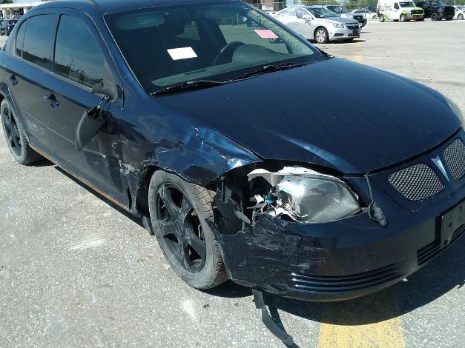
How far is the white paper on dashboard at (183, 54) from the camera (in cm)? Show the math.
Endpoints: (169, 55), (195, 52)
Physical size ≈ 17.9 cm
Size in the image = √((195 - 169)² + (55 - 52)²) = 26 px
Focal length ≈ 470 px
Distance = focal length · physical size / size in the image = 470 · 17.9 / 26 = 323.6 cm
